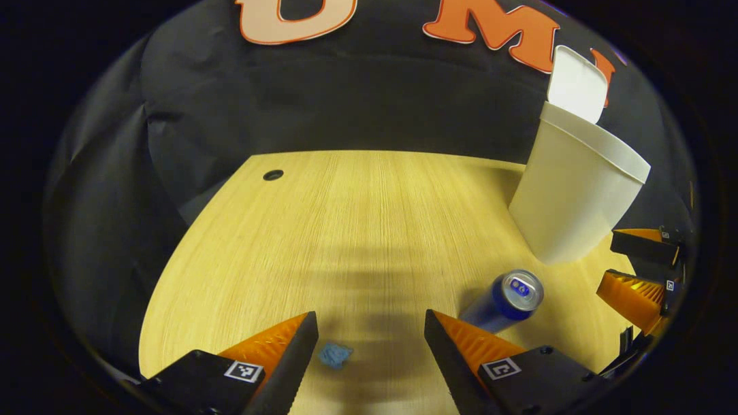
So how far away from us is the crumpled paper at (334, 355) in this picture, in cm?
18.5 cm from the camera.

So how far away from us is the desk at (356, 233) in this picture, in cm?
34.7 cm from the camera.

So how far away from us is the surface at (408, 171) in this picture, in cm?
49.5 cm from the camera.

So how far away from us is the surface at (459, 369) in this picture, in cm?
7.1 cm from the camera.

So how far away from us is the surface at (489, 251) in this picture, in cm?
30.8 cm from the camera.

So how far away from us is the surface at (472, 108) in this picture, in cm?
45.6 cm from the camera.

